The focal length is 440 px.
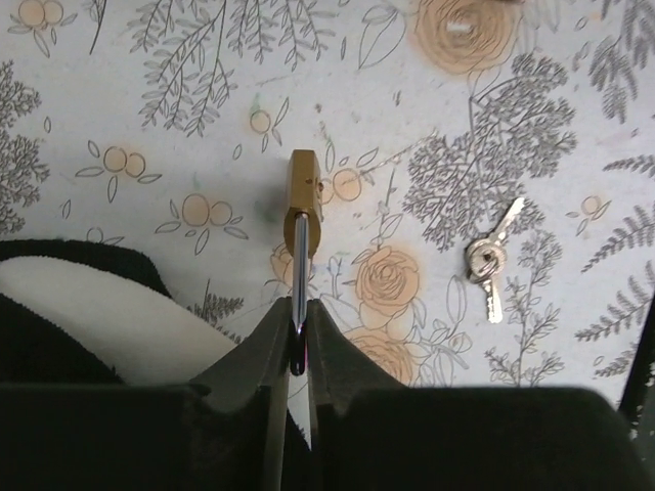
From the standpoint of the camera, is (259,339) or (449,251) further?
(449,251)

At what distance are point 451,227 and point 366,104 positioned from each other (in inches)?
2.36

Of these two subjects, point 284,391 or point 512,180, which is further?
point 512,180

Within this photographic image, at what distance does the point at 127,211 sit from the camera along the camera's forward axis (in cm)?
17.0

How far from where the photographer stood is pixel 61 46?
160 millimetres

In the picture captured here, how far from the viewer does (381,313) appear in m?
0.184

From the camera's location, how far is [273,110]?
0.559 ft

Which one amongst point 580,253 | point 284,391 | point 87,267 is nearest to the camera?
point 284,391

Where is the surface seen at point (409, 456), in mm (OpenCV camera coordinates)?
(6, 15, 31)

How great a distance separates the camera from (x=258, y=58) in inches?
6.60

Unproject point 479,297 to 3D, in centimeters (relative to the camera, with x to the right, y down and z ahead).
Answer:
(6.3, 2.2, 18.7)

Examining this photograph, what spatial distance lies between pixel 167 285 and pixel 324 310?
7.8 cm

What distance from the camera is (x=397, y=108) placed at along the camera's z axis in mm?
175

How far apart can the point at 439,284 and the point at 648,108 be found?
0.361 feet

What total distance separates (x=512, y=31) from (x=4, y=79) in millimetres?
196

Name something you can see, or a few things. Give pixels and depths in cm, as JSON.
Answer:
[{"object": "brass padlock", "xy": [304, 199], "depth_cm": 13.4}]

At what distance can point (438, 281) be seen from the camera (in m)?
0.184

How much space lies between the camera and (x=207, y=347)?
14.6 cm
